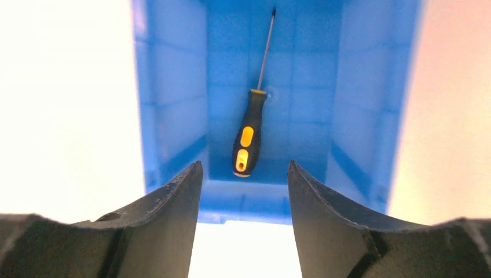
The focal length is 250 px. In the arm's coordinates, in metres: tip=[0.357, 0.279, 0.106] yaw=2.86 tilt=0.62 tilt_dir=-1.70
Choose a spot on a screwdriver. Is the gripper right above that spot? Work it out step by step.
Screwdriver: at (248, 135)
Where the gripper would land: (255, 131)
Offset right in the picture ~ -0.006 m
Offset up in the picture ~ -0.004 m
Picture right, in the arm's axes = (cos(yaw), sin(yaw)) = (cos(2.86), sin(2.86)) = (-0.961, 0.278)
Picture up, in the arm's axes = (-sin(yaw), cos(yaw)) = (-0.278, -0.961)
Move = offset right * picture right + offset up * picture up = -0.006 * (-0.961, 0.278) + (-0.004) * (-0.278, -0.961) = (0.007, 0.002) m
Target = tip + move = (0.357, 0.279) + (0.007, 0.002) = (0.364, 0.281) m
Length of the move = sqrt(0.007**2 + 0.002**2) = 0.007 m
Lined up (within 0.02 m)? 0.007 < 0.02, so yes
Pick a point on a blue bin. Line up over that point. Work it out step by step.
Blue bin: at (173, 87)
Where the gripper would land: (255, 131)
Offset right in the picture ~ -0.053 m
Offset up in the picture ~ 0.044 m
Picture right, in the arm's axes = (cos(yaw), sin(yaw)) = (cos(2.86), sin(2.86)) = (-0.961, 0.278)
Picture up, in the arm's axes = (-sin(yaw), cos(yaw)) = (-0.278, -0.961)
Move = offset right * picture right + offset up * picture up = -0.053 * (-0.961, 0.278) + 0.044 * (-0.278, -0.961) = (0.039, -0.057) m
Target = tip + move = (0.357, 0.279) + (0.039, -0.057) = (0.396, 0.222) m
Length of the move = sqrt(0.039**2 + (-0.057)**2) = 0.069 m
Lined up before the move (within 0.02 m)? 0.069 >= 0.02, so no
